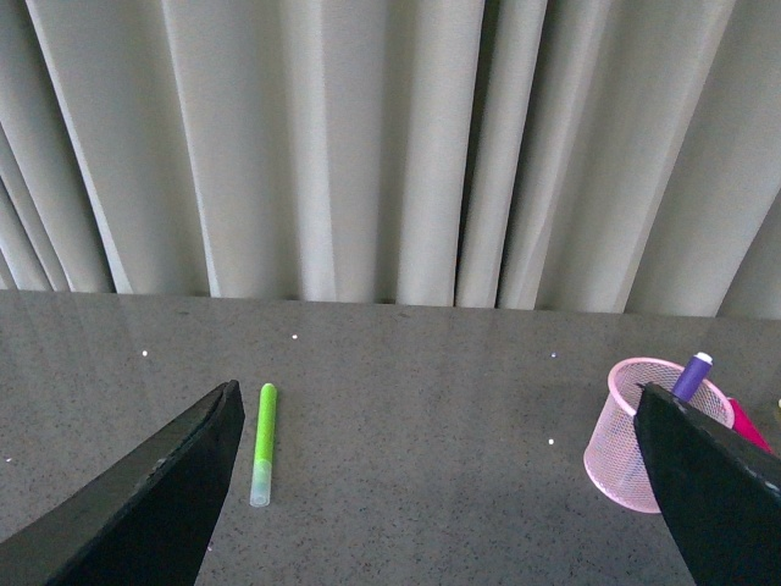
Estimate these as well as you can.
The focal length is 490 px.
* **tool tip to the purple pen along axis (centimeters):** 23.4
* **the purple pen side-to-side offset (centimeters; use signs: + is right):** +24.3
